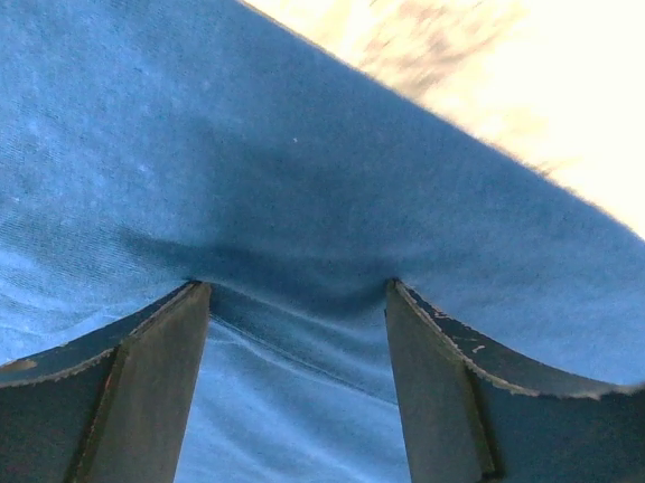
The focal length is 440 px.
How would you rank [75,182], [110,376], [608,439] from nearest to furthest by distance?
[608,439], [110,376], [75,182]

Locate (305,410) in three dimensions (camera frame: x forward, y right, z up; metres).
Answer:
(0.185, -0.007, -0.071)

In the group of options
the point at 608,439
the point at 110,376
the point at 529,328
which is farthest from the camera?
the point at 529,328

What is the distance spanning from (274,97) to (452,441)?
91 millimetres

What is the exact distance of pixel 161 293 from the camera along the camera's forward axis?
0.15 meters

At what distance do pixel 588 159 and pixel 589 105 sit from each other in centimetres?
1.7

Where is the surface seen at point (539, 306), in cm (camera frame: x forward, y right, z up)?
(15.7, 7.7, -2.3)

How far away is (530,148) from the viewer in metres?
0.13

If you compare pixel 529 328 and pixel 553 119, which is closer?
pixel 553 119

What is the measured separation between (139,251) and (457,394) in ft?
0.35

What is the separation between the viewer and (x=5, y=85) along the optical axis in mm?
114

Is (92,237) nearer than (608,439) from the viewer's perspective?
No

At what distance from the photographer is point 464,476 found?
7.4 centimetres

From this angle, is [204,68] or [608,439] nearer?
[608,439]

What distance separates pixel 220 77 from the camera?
0.372 ft

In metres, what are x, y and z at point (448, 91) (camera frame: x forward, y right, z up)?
(0.118, 0.034, 0.041)

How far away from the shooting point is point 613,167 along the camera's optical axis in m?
0.13

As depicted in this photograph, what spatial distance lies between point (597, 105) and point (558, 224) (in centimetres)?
3.7

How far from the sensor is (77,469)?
0.230 ft

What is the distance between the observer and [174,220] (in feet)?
0.44

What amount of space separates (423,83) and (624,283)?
0.332ft

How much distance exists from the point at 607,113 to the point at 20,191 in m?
0.17

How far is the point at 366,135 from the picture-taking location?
0.12 m
